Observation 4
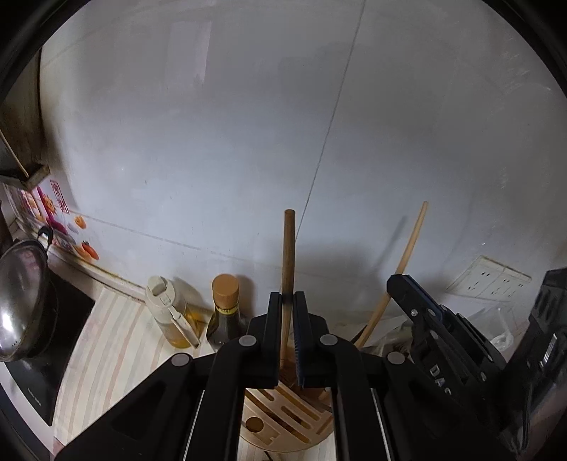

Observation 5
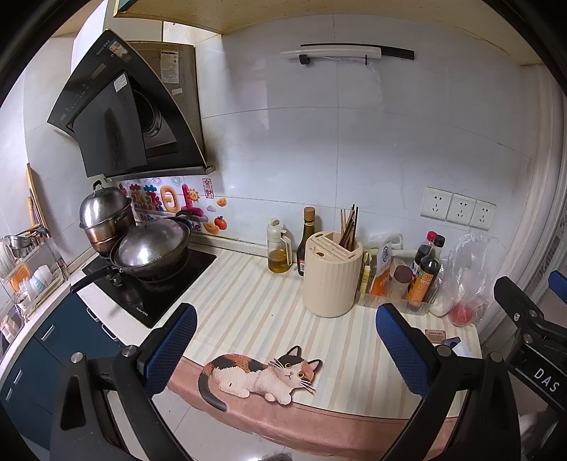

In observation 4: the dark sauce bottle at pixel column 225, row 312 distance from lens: 0.246 meters
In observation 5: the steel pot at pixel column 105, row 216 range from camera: 0.695 meters
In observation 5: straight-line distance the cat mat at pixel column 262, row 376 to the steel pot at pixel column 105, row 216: 0.872 meters
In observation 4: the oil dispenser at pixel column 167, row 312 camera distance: 0.271 meters
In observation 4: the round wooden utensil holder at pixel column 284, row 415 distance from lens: 0.176 meters
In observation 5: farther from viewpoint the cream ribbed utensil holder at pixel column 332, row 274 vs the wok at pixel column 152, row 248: the wok
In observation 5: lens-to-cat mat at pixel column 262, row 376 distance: 0.433 meters
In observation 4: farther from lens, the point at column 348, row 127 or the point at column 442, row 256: the point at column 442, row 256
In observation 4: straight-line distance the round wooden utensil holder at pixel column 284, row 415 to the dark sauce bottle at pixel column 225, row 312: 0.140 meters
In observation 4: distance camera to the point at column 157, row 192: 0.210 meters
